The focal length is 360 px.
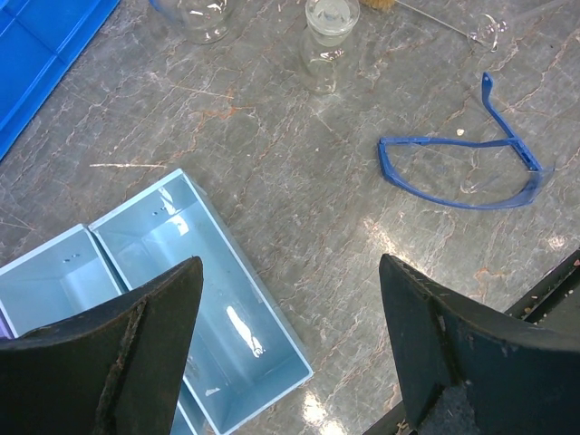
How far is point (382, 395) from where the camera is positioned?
0.989 ft

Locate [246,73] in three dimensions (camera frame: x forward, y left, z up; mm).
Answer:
(334, 46, 137)

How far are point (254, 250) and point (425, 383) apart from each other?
22.9 centimetres

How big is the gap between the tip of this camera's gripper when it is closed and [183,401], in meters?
0.15

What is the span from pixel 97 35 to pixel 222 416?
1.156 feet

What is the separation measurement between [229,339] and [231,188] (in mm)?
131

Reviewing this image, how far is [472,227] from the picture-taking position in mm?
321

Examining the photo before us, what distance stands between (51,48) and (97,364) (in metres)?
0.34

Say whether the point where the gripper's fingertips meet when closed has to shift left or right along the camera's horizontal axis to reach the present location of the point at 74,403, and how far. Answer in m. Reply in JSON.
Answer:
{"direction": "left", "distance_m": 0.038}

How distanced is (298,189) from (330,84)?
101mm

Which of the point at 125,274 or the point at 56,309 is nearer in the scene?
the point at 125,274

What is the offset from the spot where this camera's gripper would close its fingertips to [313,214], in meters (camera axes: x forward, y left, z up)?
(0.170, -0.018, 0.023)

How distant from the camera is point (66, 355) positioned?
6.0 cm

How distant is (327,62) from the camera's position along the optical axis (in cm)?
29.2

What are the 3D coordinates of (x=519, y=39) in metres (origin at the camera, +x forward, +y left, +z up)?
(0.345, -0.220, 0.176)

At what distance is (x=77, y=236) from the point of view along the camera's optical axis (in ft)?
0.80

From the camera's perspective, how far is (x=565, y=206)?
0.33 meters

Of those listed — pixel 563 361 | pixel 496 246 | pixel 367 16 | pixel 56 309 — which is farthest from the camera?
pixel 367 16

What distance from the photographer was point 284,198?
0.32m

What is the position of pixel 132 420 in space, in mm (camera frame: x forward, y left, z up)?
(84, 39, -49)

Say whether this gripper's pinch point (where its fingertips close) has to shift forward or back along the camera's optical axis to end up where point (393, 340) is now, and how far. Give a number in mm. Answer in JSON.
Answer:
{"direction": "back", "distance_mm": 20}

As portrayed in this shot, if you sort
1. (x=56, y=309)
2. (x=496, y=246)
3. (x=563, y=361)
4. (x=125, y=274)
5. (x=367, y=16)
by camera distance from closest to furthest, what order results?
(x=563, y=361)
(x=125, y=274)
(x=56, y=309)
(x=496, y=246)
(x=367, y=16)

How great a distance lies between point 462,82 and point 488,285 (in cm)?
19.2

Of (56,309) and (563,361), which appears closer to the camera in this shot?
(563,361)

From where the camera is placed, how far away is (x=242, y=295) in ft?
1.00

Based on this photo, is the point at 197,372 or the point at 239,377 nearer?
the point at 197,372

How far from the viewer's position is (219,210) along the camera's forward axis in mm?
318
